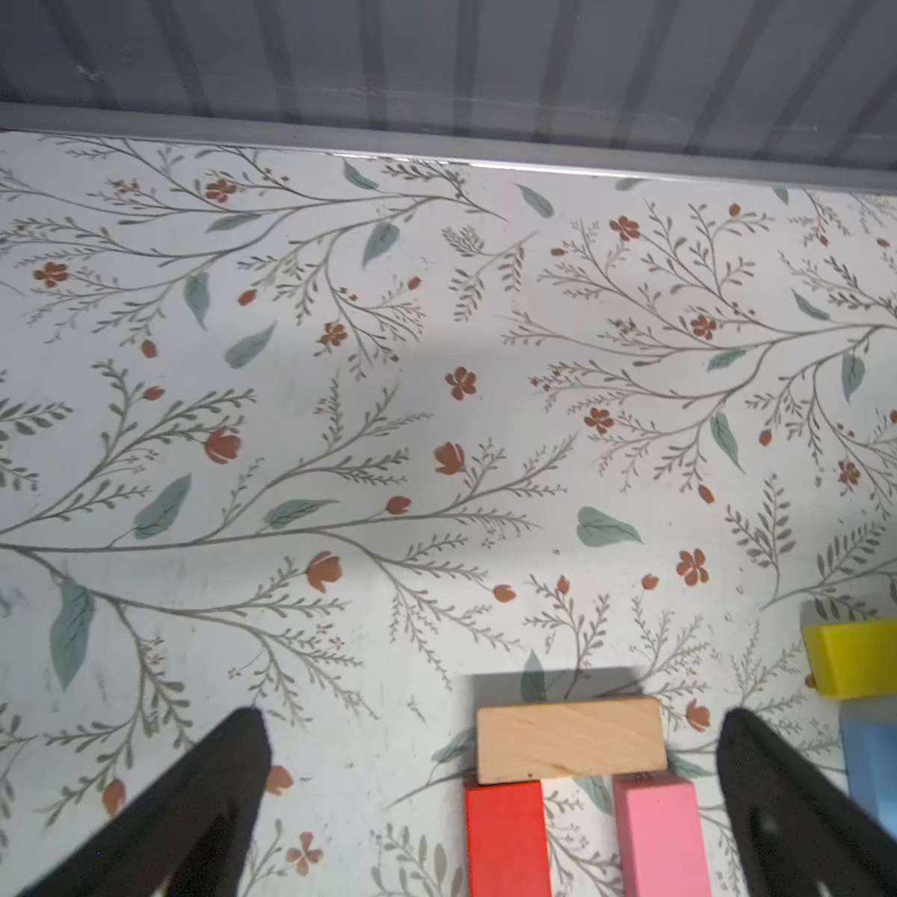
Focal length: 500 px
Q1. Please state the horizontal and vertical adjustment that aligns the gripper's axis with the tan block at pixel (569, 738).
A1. right 3.2 centimetres / down 9.8 centimetres

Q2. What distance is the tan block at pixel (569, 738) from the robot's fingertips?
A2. 12.2 centimetres

